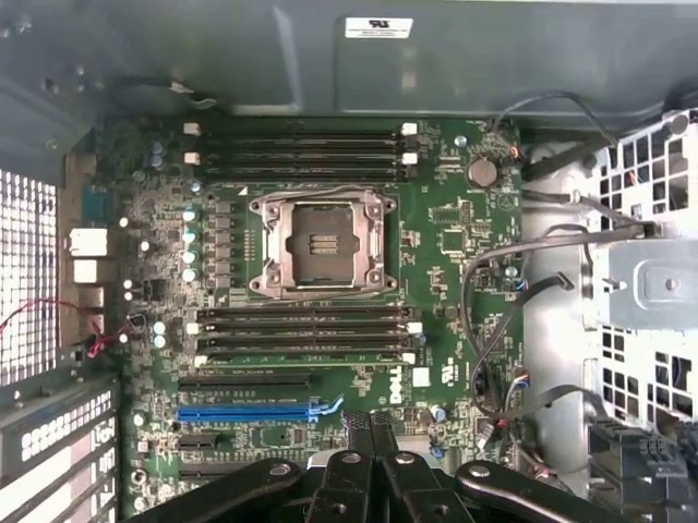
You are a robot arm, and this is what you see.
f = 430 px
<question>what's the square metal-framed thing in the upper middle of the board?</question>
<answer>it's an empty cpu socket with a metal bracket around it.</answer>
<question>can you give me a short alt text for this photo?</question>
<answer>a robot gripper reaching into an open computer case with a green circuit board inside.</answer>
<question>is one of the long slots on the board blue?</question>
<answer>yes, there's a blue slot toward the lower left of the board.</answer>
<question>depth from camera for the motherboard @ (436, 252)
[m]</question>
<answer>0.312 m</answer>
